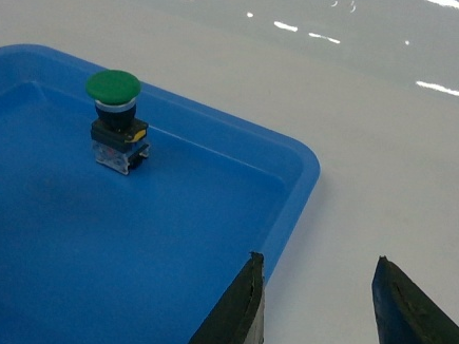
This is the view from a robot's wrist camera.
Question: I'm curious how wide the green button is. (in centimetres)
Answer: The width of the green button is 3.7 cm.

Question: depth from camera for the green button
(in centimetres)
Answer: The depth at the green button is 30.2 cm.

